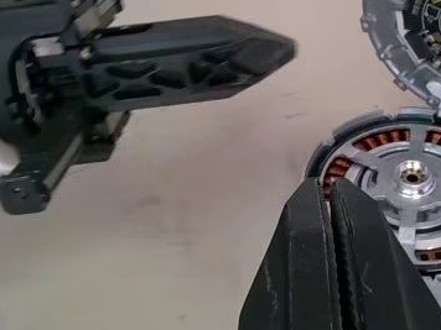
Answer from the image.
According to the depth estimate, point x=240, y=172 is 25.6 cm from the camera.
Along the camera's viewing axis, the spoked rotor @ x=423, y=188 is 19.2 cm out.
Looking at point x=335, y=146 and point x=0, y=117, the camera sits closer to point x=0, y=117.
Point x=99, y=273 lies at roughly 23.0 cm from the camera.
